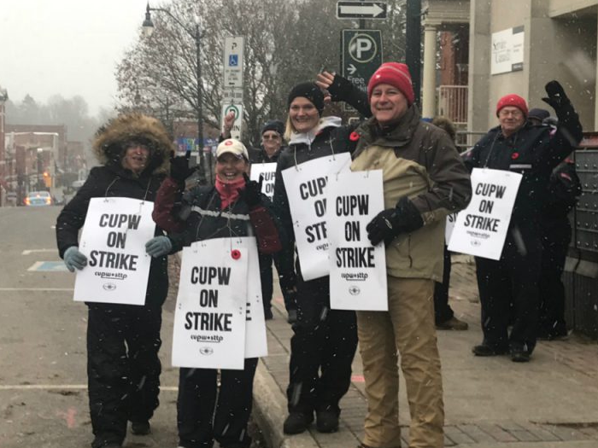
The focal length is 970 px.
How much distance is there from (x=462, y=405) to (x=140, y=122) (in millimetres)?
2811

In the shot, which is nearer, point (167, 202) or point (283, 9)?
point (167, 202)

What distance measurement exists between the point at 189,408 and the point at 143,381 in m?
0.66

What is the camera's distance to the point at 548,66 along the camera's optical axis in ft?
61.3

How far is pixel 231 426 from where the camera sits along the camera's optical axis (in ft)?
18.9

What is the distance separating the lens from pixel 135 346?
6190 mm

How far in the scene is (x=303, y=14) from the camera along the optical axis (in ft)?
149

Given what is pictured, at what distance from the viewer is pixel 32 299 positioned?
13.1 metres

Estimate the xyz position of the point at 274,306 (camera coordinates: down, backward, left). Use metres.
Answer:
(0.94, -11.03, 0.28)

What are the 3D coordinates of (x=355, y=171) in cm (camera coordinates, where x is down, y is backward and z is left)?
(-28, -515, -30)

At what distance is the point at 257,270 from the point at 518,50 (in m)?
14.9

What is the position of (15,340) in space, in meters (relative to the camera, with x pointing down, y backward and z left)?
(1.20, -9.99, 2.91)

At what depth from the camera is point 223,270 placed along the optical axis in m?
5.70

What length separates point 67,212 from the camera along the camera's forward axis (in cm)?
615

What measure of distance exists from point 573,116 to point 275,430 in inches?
133

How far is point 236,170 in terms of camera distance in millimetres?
5680

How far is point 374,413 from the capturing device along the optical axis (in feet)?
17.0

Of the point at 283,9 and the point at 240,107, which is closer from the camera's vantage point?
the point at 240,107

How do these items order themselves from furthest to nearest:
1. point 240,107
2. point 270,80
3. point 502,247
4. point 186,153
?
1. point 270,80
2. point 240,107
3. point 502,247
4. point 186,153

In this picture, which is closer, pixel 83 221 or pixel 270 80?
pixel 83 221

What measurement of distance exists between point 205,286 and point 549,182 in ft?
12.3

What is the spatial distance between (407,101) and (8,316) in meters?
7.87

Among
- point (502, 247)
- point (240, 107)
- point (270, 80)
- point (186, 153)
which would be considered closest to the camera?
point (186, 153)
